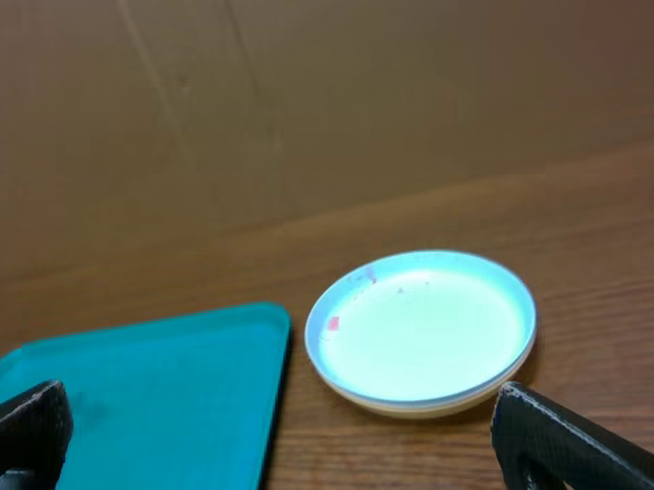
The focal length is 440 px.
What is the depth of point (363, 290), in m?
0.45
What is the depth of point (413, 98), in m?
0.57
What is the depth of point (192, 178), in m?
0.69
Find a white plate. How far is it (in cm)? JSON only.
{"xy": [421, 328], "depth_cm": 38.7}
